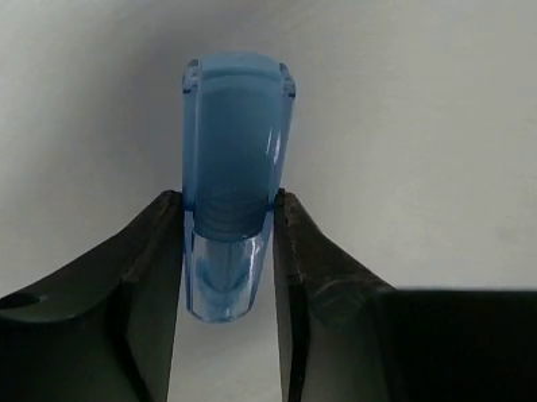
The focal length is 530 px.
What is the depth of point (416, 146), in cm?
18.8
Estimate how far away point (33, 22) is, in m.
0.152
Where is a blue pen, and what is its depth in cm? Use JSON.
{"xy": [238, 93], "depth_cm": 12.3}
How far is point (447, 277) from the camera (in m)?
0.216
